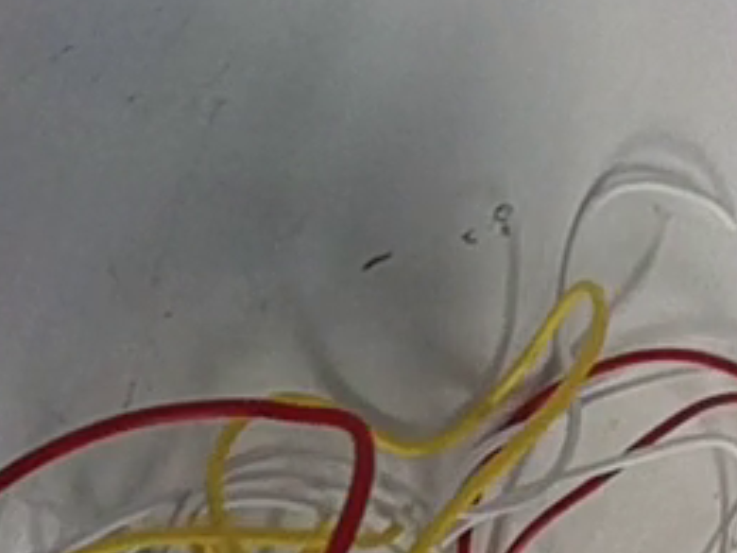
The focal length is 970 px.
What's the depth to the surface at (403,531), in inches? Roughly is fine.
Maybe 6 inches.
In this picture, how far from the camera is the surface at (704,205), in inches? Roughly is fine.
It's roughly 6 inches from the lens.
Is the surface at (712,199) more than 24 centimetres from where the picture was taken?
Nope.
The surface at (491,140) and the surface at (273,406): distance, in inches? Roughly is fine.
Estimated: 2 inches.
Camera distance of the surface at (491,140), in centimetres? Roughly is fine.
It's roughly 14 centimetres from the lens.
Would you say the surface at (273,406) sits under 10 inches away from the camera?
Yep.
